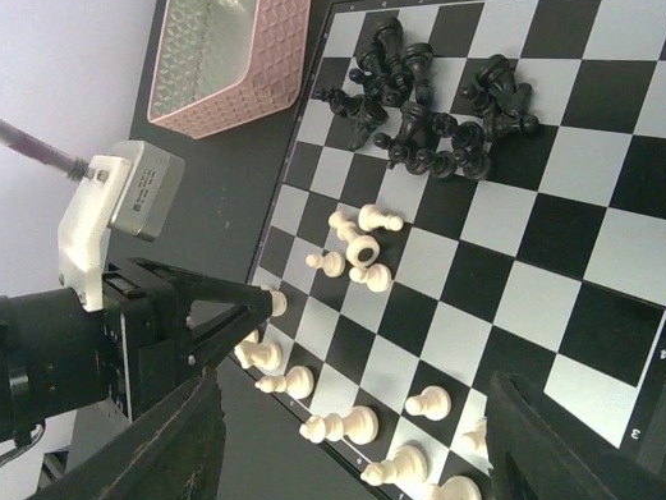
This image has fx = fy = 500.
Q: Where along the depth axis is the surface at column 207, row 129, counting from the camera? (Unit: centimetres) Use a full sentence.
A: Seen from the camera, the surface at column 207, row 129 lies at a depth of 47.5 centimetres.
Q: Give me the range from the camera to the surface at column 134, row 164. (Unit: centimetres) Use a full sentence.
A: The surface at column 134, row 164 is at a depth of 21.4 centimetres.
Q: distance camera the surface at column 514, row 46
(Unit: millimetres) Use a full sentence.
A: The z-distance from the camera to the surface at column 514, row 46 is 245 millimetres.
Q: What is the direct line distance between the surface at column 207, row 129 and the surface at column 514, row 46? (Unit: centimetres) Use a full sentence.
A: The 3D distance between the surface at column 207, row 129 and the surface at column 514, row 46 comes to 31.2 centimetres.
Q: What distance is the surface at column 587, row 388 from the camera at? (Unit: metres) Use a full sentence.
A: Seen from the camera, the surface at column 587, row 388 lies at a depth of 0.200 metres.
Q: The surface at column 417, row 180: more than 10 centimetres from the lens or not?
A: Yes
